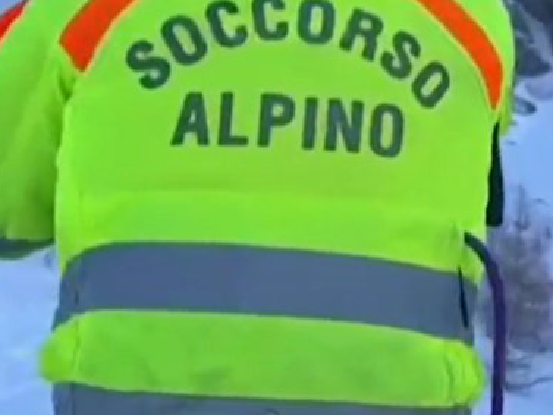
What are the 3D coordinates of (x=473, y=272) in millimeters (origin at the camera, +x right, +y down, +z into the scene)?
(216, 71, 1932)

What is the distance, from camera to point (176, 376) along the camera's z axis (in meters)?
1.79

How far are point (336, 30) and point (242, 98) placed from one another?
130 mm

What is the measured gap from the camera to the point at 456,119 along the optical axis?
6.34 feet

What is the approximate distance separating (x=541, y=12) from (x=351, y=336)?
3189cm

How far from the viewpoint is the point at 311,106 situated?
1.85m

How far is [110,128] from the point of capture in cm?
185

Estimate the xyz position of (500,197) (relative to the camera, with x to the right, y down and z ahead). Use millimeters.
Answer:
(279, -13, 2188)

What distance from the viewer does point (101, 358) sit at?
1808 millimetres

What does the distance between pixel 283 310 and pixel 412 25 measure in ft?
1.17

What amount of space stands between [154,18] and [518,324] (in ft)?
34.2

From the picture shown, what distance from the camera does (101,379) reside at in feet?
5.93

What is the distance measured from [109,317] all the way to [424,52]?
0.45 metres

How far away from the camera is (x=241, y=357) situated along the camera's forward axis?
1.78 metres

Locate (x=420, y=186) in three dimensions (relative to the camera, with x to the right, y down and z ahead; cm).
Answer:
(15, -2, 188)

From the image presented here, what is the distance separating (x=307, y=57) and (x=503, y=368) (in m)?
0.45

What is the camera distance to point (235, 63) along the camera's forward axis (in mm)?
1854

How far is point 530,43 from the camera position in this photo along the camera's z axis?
32187mm
